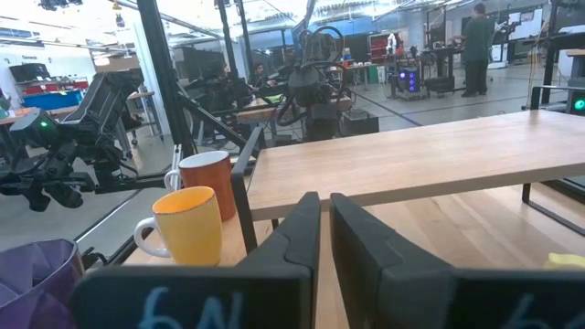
<question>Estimate the left/right move needed to align the gripper with the orange mug at column 204, row 170. Reply in plain English.</question>
<answer>Compared with the fingertips, the orange mug at column 204, row 170 sits off to the side by 161 mm left.</answer>
<question>Estimate the left/right move needed to align the gripper with the yellow-orange handled mug at column 186, row 220. Reply in plain English.</question>
<answer>Compared with the fingertips, the yellow-orange handled mug at column 186, row 220 sits off to the side by 147 mm left.</answer>
<question>In this wrist-cam shot, should you move up or down to point straight at the yellow-orange handled mug at column 186, row 220? Reply in plain English.</question>
<answer>As shown by the wrist cam, the gripper reaches the yellow-orange handled mug at column 186, row 220 in aim by moving down.</answer>
<question>If the gripper moves 900 mm in the direction it points, is it still short of the orange mug at column 204, row 170, or not? Return a boolean.</question>
<answer>false</answer>
<question>Along the direction of approach, how far does the yellow-orange handled mug at column 186, row 220 lie ahead of the tips? Reply in plain English.</question>
<answer>Along where the gripper points, the separation between its tips and the yellow-orange handled mug at column 186, row 220 is 235 mm.</answer>
